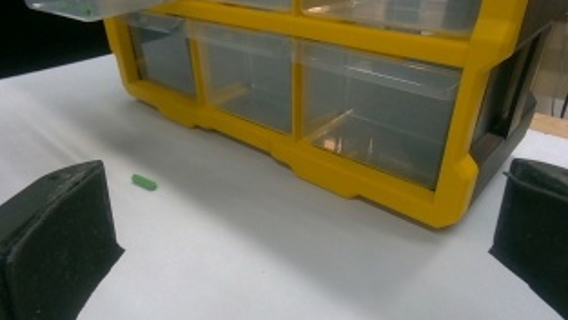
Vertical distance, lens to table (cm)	17.4
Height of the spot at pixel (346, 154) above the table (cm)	2.7
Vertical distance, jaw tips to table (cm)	10.6
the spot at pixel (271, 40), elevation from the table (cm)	10.4
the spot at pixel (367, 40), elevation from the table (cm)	11.4
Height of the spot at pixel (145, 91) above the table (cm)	2.1
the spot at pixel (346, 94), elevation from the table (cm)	7.2
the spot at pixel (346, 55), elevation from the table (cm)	10.3
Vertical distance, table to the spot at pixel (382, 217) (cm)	0.0
